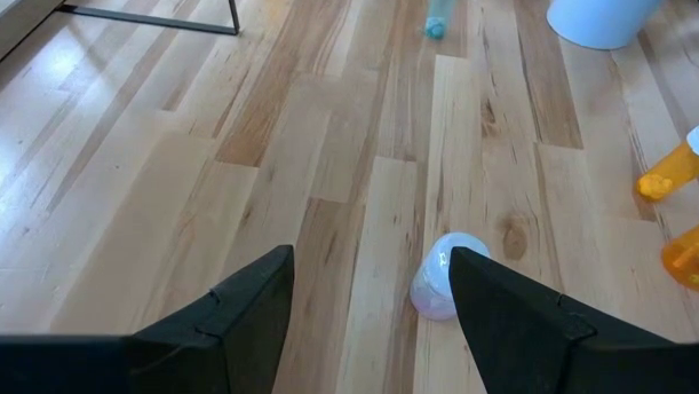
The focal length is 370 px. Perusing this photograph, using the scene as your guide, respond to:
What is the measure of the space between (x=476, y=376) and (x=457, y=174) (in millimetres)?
148

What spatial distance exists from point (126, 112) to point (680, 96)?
51.8cm

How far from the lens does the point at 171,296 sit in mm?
235

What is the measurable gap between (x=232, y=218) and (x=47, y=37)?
0.982 feet

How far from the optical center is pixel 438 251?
194 mm

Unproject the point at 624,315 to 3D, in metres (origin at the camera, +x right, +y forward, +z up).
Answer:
(0.180, 0.241, -0.077)

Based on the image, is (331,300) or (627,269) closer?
(331,300)

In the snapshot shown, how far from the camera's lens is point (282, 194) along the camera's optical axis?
280 mm

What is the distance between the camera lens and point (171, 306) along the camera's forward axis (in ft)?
0.760

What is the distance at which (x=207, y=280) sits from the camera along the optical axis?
241 mm

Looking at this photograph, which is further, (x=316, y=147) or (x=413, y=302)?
(x=316, y=147)

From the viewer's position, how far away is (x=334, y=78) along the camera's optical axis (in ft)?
1.160

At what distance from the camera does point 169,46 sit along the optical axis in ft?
1.212

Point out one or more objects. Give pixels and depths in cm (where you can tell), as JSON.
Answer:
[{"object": "white pot", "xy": [605, 17], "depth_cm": 37.2}, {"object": "whitish bottle", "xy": [442, 275]}, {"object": "table", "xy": [319, 163], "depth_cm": 29.8}]

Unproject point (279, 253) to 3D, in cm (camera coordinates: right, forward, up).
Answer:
(-1.8, 9.7, -1.5)

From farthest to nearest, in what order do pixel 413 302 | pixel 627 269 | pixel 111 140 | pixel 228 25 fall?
pixel 228 25 → pixel 111 140 → pixel 627 269 → pixel 413 302

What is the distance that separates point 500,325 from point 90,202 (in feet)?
0.963

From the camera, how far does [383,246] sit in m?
0.261
